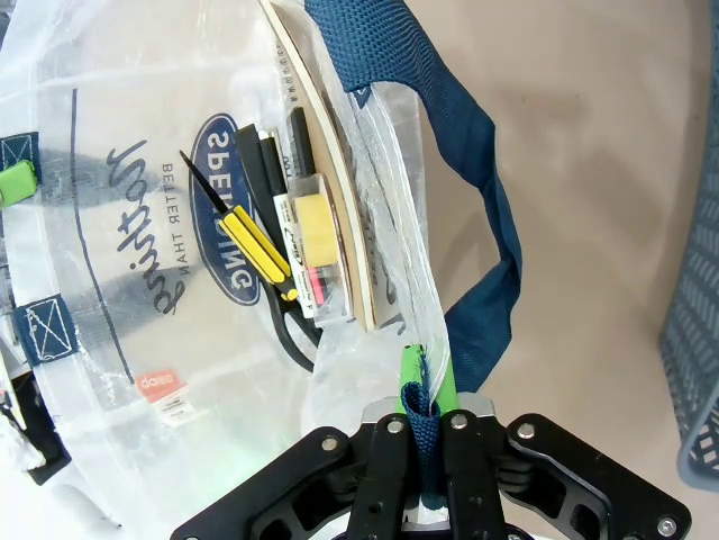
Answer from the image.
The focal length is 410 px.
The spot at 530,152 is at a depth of 10 inches.
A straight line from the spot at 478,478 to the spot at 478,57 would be 11 inches long.
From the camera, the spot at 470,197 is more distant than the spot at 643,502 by 9 inches.
